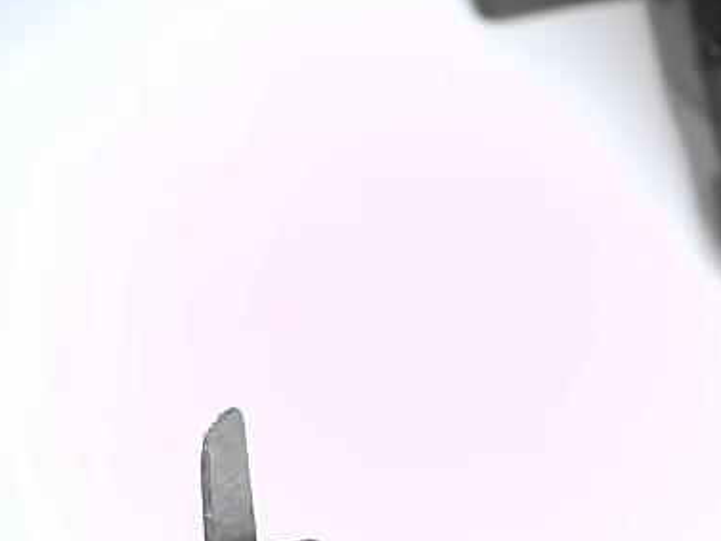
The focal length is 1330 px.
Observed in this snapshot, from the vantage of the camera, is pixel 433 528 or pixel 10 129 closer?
pixel 433 528

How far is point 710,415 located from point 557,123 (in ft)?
0.408

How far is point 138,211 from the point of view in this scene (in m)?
0.493

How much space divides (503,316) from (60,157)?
0.660ft

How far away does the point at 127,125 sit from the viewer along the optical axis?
1.696 ft

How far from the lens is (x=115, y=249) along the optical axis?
1.595ft

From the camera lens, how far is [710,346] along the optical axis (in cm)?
40.2

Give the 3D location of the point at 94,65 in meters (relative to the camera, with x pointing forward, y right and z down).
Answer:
(0.540, -0.113, -0.087)

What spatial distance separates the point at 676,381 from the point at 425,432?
0.263 feet

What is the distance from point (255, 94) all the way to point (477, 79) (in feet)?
0.285

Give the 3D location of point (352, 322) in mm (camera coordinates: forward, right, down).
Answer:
(441, -3, 17)

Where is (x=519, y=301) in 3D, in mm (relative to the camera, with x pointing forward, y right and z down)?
(428, 51, 10)

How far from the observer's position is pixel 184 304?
1.522 feet

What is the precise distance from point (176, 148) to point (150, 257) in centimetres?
4.9

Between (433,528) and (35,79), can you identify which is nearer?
(433,528)

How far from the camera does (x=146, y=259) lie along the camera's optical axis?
18.87 inches

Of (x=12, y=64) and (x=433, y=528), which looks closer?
(x=433, y=528)

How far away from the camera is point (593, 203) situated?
1.442 ft

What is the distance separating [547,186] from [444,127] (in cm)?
4.7

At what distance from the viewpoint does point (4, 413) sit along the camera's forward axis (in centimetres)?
46.3

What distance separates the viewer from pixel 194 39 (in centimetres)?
53.1
